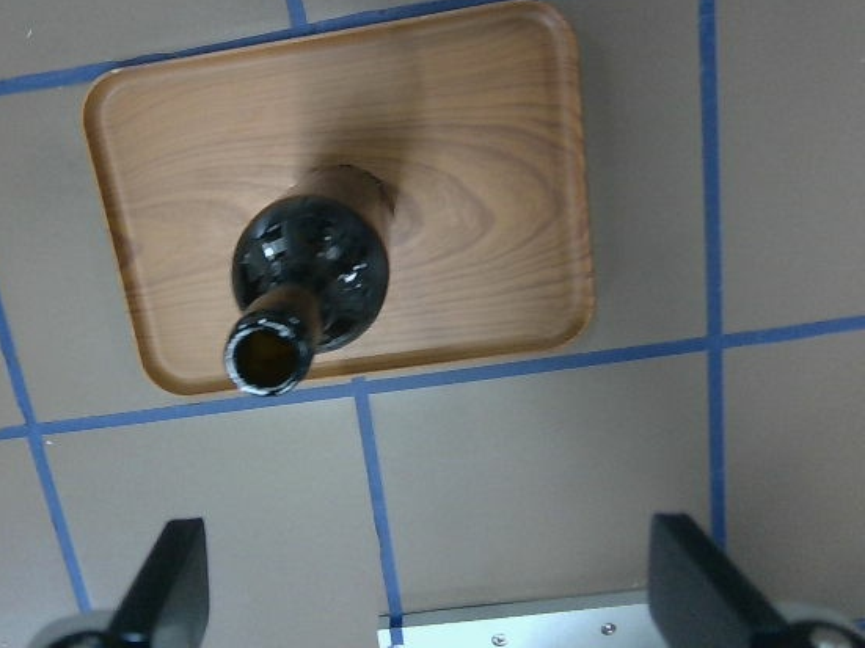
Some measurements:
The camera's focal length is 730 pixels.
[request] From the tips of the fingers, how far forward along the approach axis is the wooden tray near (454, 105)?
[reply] 312 mm
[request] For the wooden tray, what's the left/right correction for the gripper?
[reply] 40 mm to the right
